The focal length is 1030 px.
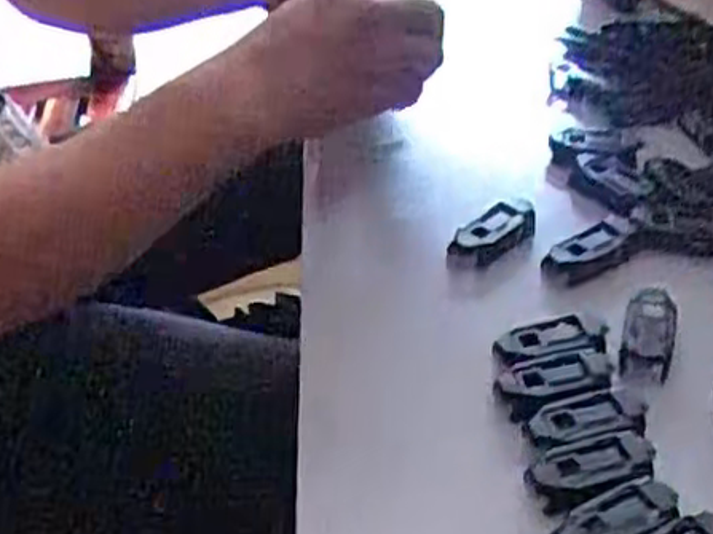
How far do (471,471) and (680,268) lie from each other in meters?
0.165

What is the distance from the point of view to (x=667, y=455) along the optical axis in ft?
1.321

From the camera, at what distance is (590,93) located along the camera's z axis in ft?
2.086

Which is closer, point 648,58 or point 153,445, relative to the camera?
point 153,445

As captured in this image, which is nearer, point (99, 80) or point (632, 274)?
point (632, 274)

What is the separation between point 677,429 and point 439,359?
112mm

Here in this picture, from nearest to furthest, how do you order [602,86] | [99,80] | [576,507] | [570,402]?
1. [576,507]
2. [570,402]
3. [602,86]
4. [99,80]

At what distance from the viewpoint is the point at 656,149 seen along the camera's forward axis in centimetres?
58.1

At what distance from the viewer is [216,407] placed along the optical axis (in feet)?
1.890

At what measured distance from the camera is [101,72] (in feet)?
4.218

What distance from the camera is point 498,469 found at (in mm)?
410

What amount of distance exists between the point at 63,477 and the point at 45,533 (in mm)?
51

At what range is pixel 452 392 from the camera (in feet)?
1.484

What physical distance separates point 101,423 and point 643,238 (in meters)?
0.316

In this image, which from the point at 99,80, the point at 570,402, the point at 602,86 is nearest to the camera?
the point at 570,402

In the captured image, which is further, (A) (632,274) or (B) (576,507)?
(A) (632,274)

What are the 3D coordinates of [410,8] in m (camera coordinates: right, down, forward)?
(0.028, -0.135, 0.540)

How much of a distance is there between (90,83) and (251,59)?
2.578 feet

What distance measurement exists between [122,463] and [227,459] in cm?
6.4

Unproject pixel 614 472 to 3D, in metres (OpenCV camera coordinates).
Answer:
(0.100, 0.080, 0.397)

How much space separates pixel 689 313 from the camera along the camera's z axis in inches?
18.73

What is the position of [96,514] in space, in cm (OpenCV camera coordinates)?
(-15.9, 15.1, 62.0)

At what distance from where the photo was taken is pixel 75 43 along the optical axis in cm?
120.2
